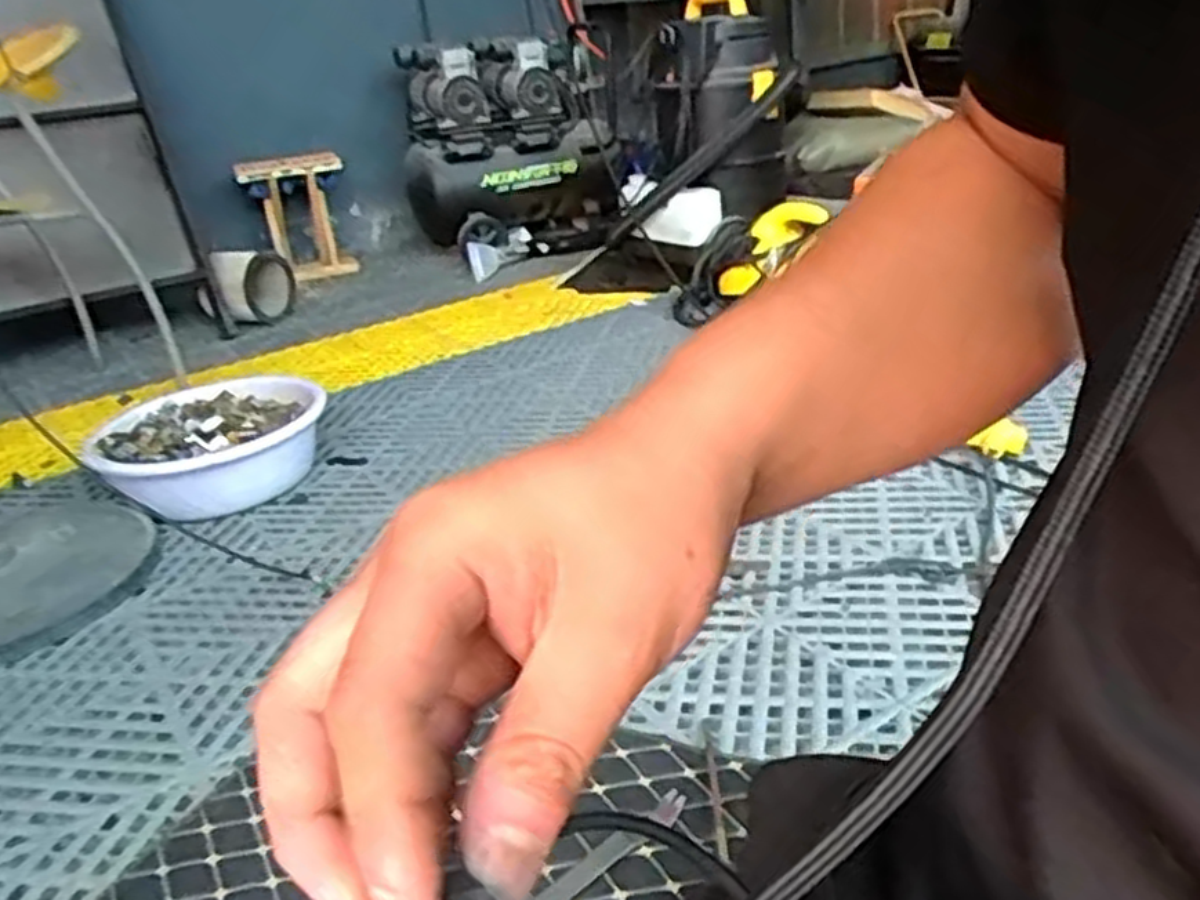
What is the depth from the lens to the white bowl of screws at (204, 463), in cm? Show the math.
Opposite edges: (80, 453), (327, 406)
Real size across the view ~ 41.8 cm
Size in the image = sqrt((327 - 80)**2 + (453 - 406)**2) = 251 px
Focal length ~ 980 px
Distance = focal length * real size / size in the image = 980 * 41.8 / 251 = 163.2 cm
